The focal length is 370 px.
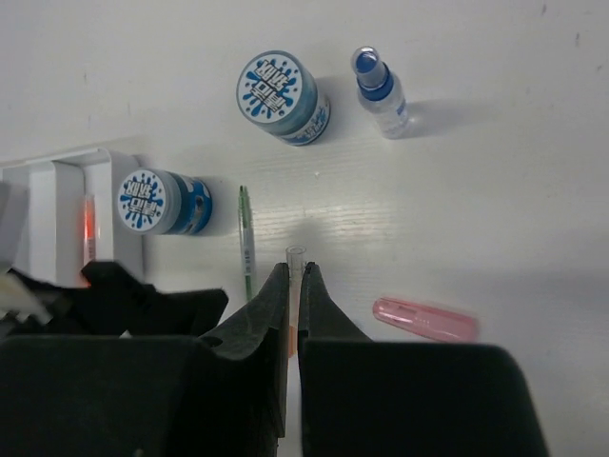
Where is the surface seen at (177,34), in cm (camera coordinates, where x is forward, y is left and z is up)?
(42.5, 15.5, 21.9)

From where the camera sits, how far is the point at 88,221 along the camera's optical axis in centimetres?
45.1

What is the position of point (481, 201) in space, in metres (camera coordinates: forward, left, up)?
(0.315, -0.143, 0.021)

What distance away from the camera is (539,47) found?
306 millimetres

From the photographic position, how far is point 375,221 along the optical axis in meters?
0.343

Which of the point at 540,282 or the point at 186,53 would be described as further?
the point at 186,53

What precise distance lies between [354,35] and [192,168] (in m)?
0.216

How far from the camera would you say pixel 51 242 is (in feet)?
1.548

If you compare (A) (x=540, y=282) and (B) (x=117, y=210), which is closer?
(A) (x=540, y=282)

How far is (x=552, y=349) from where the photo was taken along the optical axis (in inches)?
11.56

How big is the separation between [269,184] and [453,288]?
199 mm

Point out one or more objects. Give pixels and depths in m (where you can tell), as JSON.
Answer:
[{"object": "pink eraser", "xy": [423, 318], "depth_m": 0.316}, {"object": "thin orange pen", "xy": [295, 256]}, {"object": "blue-capped bottle", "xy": [379, 89], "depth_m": 0.245}]

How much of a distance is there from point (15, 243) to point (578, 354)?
629 mm

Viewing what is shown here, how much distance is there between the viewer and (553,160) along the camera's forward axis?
0.980 ft

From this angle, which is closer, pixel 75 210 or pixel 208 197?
pixel 208 197

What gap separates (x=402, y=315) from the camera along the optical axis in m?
0.321

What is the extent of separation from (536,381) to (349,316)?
15.9 centimetres

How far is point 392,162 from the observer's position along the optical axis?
34.1 cm
